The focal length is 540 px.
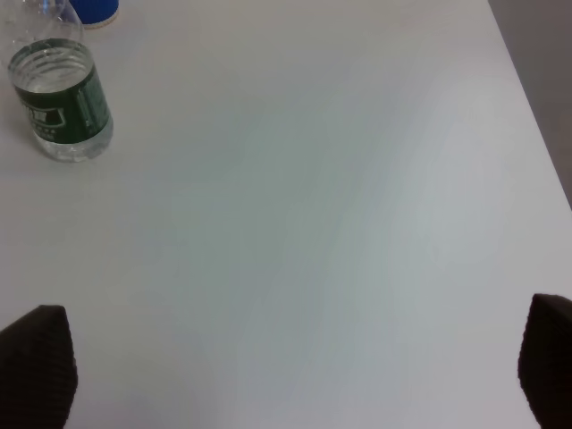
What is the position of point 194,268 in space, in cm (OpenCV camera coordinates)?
(-6.2, 3.5, 37.1)

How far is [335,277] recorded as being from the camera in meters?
0.375

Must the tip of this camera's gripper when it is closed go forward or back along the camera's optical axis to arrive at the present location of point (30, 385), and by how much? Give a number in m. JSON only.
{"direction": "back", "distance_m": 0.027}

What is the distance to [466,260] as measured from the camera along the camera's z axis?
1.284 feet

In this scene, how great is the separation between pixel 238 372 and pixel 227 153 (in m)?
0.182

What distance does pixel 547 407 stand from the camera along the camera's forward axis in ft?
0.348

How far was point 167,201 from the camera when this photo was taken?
0.404 metres

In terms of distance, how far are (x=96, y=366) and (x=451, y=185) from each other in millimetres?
293

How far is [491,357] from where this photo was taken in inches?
13.70

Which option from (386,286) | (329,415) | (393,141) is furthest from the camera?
(393,141)

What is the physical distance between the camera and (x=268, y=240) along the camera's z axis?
0.389 meters

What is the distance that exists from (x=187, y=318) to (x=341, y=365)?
0.103 meters

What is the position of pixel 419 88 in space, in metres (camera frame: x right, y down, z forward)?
(0.126, -0.120, 0.502)

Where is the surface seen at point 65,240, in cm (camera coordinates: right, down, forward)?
(-15.1, 1.6, 37.6)

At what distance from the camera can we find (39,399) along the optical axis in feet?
0.315

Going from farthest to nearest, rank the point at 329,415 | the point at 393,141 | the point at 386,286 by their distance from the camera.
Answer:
1. the point at 393,141
2. the point at 386,286
3. the point at 329,415

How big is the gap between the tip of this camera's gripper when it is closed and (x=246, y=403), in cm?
21.6

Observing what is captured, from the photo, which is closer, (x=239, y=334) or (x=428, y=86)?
(x=239, y=334)

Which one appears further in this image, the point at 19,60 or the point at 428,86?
the point at 428,86

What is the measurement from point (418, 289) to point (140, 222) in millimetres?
203

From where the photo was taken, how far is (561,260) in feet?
1.303

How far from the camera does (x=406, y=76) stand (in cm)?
51.1

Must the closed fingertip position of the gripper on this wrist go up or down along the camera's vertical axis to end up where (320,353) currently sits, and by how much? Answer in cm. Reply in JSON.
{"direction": "down", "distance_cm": 5.5}

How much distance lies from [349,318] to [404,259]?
0.065 meters

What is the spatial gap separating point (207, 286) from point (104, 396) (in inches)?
3.60

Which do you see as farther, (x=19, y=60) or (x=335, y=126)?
(x=335, y=126)

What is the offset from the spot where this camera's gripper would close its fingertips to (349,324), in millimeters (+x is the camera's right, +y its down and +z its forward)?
(38, 40, 234)
